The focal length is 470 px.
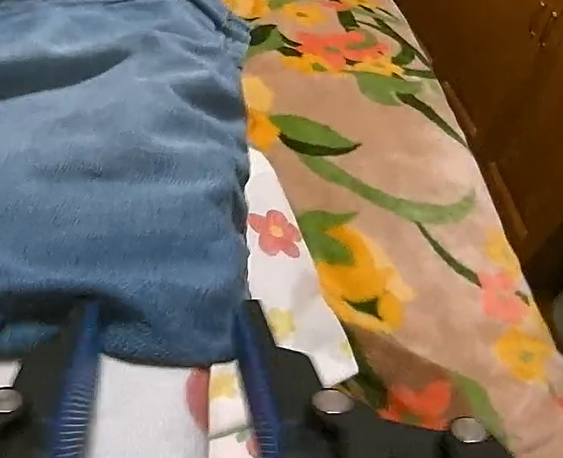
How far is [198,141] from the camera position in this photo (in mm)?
169

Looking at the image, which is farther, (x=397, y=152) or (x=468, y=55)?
(x=468, y=55)

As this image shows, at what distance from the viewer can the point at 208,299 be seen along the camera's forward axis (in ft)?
0.449

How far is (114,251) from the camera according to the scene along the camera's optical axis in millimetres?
134

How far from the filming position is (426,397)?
0.397 metres

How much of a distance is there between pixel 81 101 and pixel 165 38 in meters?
0.057

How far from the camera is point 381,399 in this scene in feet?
1.265

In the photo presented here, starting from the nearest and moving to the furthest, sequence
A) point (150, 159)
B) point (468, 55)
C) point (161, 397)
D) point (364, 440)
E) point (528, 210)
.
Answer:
point (364, 440) < point (161, 397) < point (150, 159) < point (528, 210) < point (468, 55)

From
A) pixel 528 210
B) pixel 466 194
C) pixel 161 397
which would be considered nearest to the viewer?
pixel 161 397

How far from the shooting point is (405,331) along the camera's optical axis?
43.4cm

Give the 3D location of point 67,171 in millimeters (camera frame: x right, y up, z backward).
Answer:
(-71, 19, -143)

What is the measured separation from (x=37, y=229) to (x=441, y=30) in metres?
1.558

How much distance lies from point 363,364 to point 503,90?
102.8 cm

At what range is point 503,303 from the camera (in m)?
0.496

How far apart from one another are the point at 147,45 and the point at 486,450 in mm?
201

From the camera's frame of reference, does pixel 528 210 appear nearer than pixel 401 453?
No

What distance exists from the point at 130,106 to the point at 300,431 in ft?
0.441

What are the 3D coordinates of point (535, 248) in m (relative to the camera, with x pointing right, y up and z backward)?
(0.624, -0.055, -1.021)

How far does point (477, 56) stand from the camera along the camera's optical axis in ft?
4.042

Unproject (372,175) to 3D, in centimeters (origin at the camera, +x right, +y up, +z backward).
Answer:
(11.3, 6.3, -56.1)

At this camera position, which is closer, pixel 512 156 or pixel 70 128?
pixel 70 128

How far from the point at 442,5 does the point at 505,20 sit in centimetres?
34.7

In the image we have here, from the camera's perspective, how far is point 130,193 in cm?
14.5
